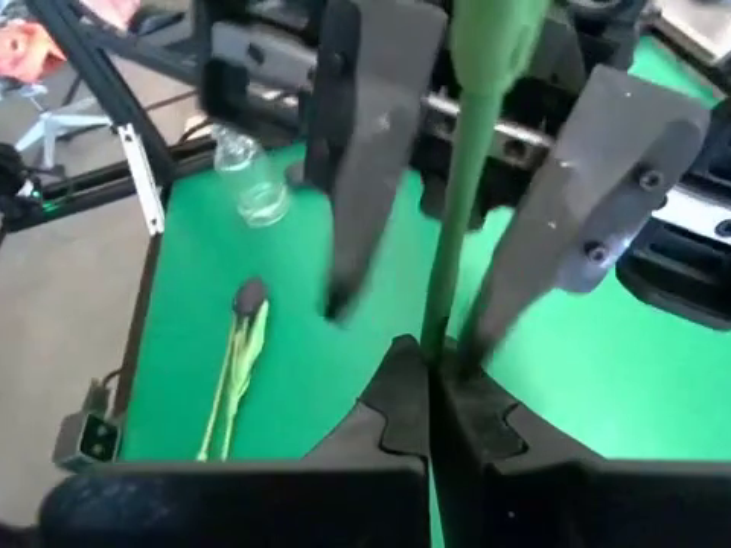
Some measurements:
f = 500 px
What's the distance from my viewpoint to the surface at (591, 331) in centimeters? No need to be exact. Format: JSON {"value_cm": 43}
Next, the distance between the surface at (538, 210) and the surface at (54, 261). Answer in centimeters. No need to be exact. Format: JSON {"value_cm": 261}
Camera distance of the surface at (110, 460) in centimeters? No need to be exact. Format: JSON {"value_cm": 45}
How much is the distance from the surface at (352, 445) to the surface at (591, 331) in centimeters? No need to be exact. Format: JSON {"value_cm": 42}
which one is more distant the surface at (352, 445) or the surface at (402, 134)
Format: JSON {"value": "surface at (402, 134)"}
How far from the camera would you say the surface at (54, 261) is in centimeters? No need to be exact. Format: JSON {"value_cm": 228}
